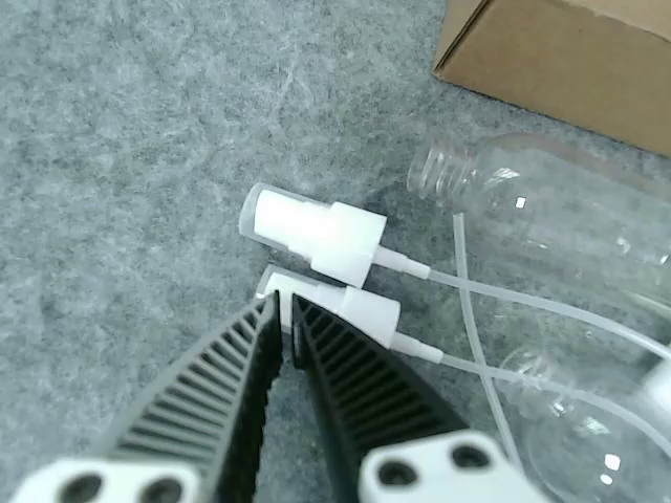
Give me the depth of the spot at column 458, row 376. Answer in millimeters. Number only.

144

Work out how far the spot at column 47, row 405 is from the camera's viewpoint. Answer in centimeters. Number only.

13.4

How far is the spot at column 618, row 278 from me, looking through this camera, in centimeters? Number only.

15.4

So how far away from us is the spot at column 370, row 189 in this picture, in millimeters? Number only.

160

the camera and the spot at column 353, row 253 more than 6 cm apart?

Yep.

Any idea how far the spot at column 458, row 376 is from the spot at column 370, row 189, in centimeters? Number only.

6.7

